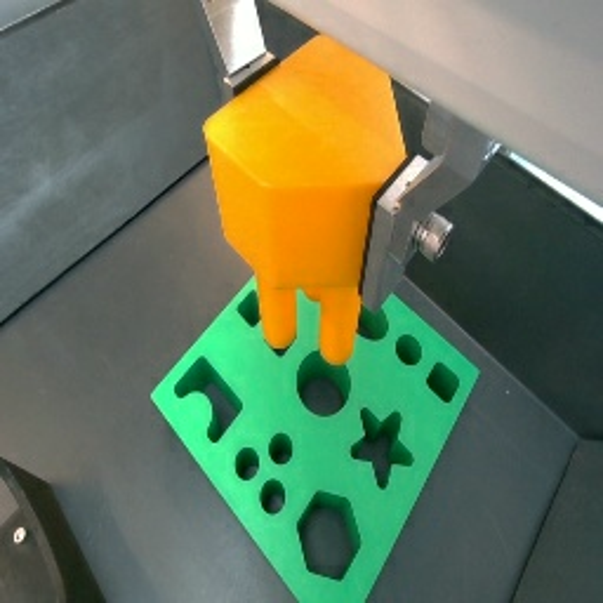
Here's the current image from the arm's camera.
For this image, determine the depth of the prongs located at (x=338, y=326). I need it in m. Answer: Depth: 0.181 meters.
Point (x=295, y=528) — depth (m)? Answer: Somewhere near 0.302 meters.
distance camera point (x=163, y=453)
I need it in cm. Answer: Somewhere near 37.5 centimeters.
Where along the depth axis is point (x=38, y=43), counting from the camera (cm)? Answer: Roughly 41.0 centimeters from the viewpoint.
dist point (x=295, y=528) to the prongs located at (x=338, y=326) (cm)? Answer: That's roughly 18.0 centimeters.
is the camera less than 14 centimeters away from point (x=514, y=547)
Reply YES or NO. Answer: NO
